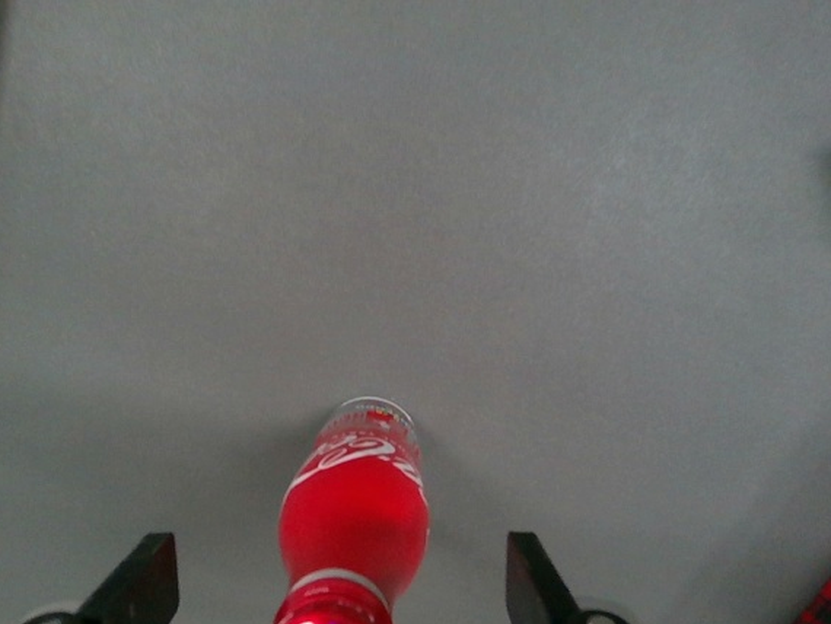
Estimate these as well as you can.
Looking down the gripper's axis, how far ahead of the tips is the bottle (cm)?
2.6 centimeters
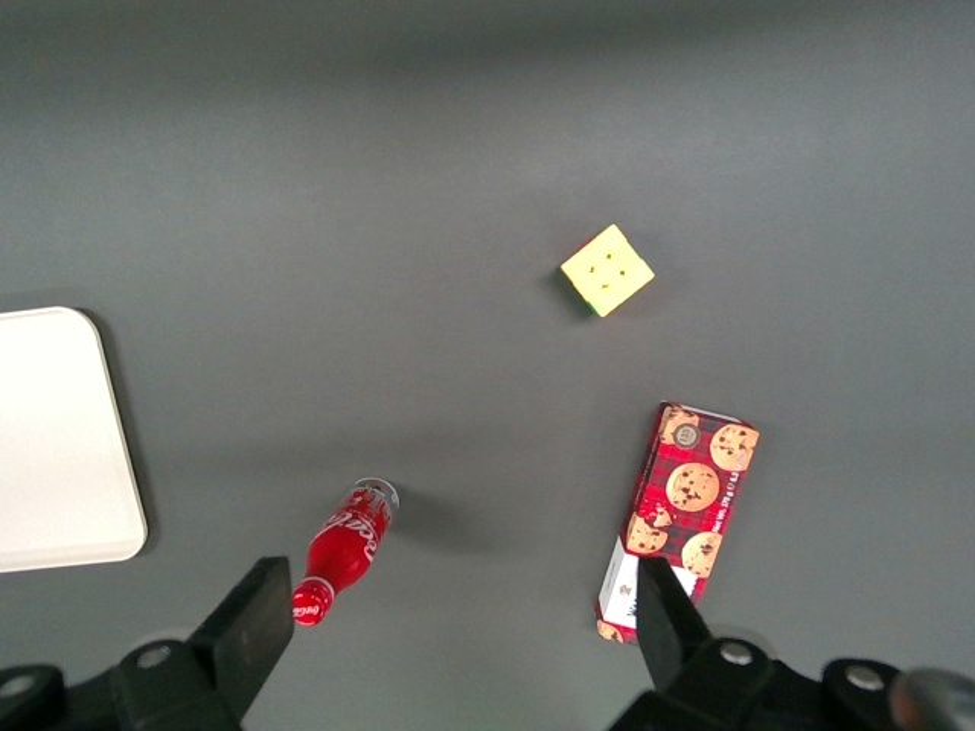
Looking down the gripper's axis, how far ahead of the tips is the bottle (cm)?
30.7 centimeters
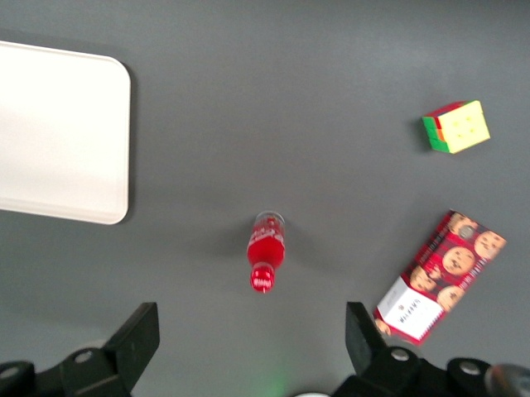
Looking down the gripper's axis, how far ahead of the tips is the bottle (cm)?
26.4 centimeters
